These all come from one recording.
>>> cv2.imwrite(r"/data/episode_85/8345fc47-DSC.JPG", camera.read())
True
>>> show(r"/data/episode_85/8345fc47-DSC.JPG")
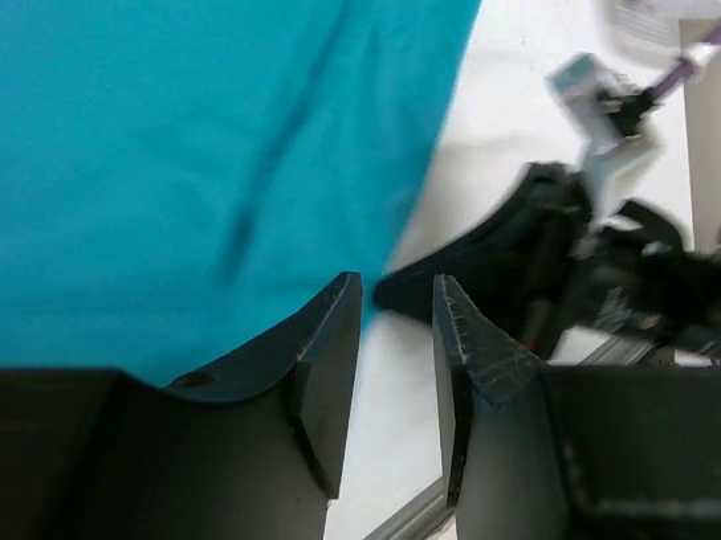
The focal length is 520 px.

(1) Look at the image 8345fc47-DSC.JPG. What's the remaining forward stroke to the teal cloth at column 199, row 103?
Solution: around 11.0 cm
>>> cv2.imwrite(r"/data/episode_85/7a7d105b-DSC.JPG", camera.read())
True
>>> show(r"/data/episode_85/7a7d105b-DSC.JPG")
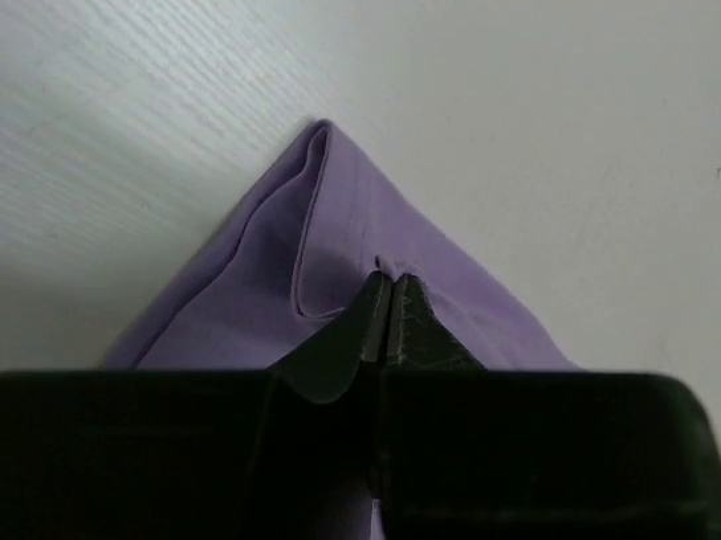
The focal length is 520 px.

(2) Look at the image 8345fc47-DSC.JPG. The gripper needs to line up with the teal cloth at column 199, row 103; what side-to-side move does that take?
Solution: left: 9.3 cm
